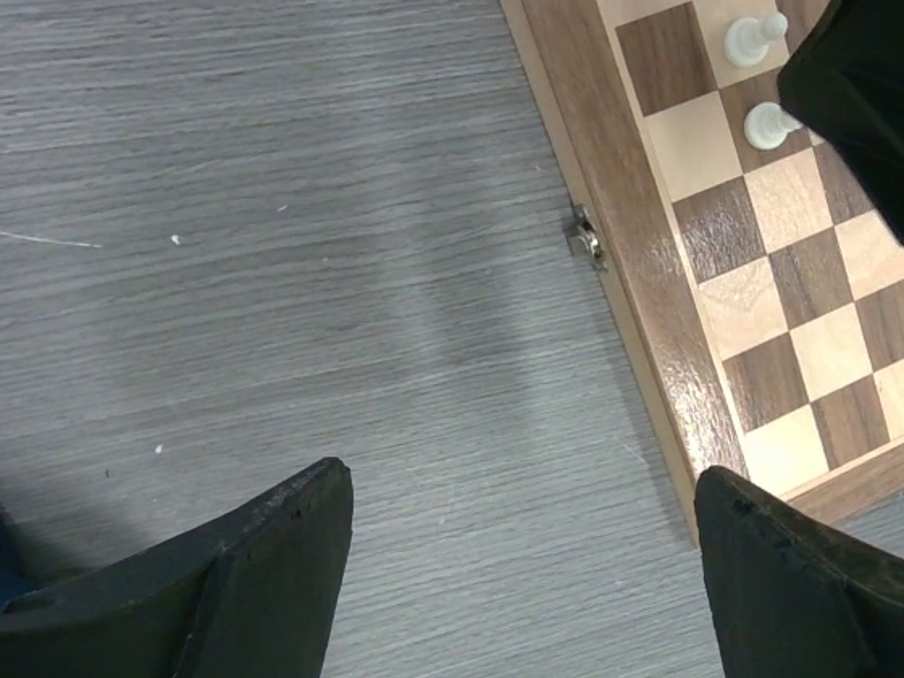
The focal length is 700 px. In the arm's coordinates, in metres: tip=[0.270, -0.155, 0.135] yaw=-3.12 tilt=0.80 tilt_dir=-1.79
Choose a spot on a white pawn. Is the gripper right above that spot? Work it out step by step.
White pawn: at (748, 39)
Spot straight below the gripper: (448, 405)
Gap right in the image ≈ 0.100 m
Gap up in the image ≈ 0.129 m
Image right, in the arm's axes = (cos(yaw), sin(yaw)) = (cos(-3.12), sin(-3.12)) = (-1.000, -0.022)
Image up, in the arm's axes = (-sin(yaw), cos(yaw)) = (0.022, -1.000)
Move = gap right × image right + gap up × image up = 0.100 × (-1.000, -0.022) + 0.129 × (0.022, -1.000) = (-0.097, -0.131) m
Goal = tip + move = (0.270, -0.155) + (-0.097, -0.131) = (0.173, -0.286) m
Length of the move = √((-0.097)² + (-0.131)²) = 0.163 m
Lined up (within 0.02 m)? 0.163 ≥ 0.02, so no
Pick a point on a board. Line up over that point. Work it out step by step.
Board: at (830, 388)
Spot straight below the gripper: (448, 405)
Gap right in the image ≈ 0.147 m
Gap up in the image ≈ 0.006 m
Image right, in the arm's axes = (cos(yaw), sin(yaw)) = (cos(-3.12), sin(-3.12)) = (-1.000, -0.022)
Image up, in the arm's axes = (-sin(yaw), cos(yaw)) = (0.022, -1.000)
Move = gap right × image right + gap up × image up = 0.147 × (-1.000, -0.022) + 0.006 × (0.022, -1.000) = (-0.147, -0.009) m
Goal = tip + move = (0.270, -0.155) + (-0.147, -0.009) = (0.123, -0.164) m
Length of the move = √((-0.147)² + (-0.009)²) = 0.147 m
Already lined up (within 0.02 m)? 0.147 ≥ 0.02, so no
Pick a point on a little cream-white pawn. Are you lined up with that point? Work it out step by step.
Little cream-white pawn: at (767, 125)
Spot straight below the gripper: (448, 405)
Gap right in the image ≈ 0.108 m
Gap up in the image ≈ 0.101 m
Image right, in the arm's axes = (cos(yaw), sin(yaw)) = (cos(-3.12), sin(-3.12)) = (-1.000, -0.022)
Image up, in the arm's axes = (-sin(yaw), cos(yaw)) = (0.022, -1.000)
Move = gap right × image right + gap up × image up = 0.108 × (-1.000, -0.022) + 0.101 × (0.022, -1.000) = (-0.106, -0.103) m
Goal = tip + move = (0.270, -0.155) + (-0.106, -0.103) = (0.164, -0.258) m
Length of the move = √((-0.106)² + (-0.103)²) = 0.148 m
Lined up (within 0.02 m)? 0.148 ≥ 0.02, so no
